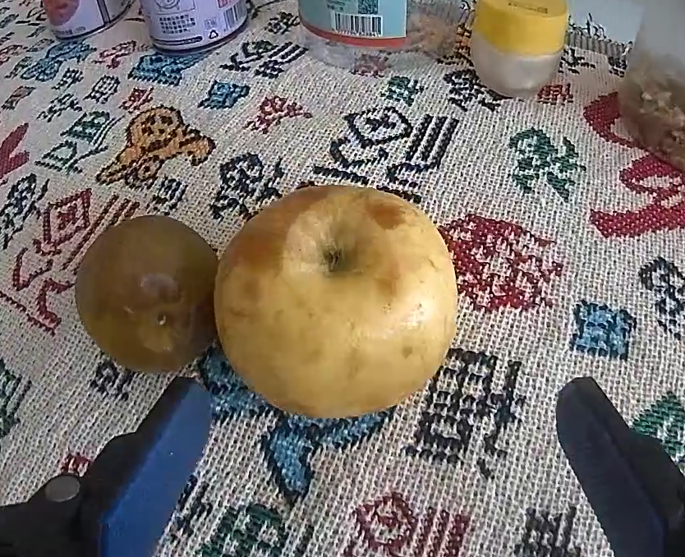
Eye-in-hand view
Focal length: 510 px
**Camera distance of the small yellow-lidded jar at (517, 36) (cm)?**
19.6

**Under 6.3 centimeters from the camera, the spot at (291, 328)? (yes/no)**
No.

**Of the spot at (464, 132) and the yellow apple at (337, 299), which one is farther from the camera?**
spot at (464, 132)

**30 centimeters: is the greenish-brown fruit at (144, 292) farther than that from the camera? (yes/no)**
No.

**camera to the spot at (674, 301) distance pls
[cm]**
15.6

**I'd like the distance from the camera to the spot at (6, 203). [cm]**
20.8

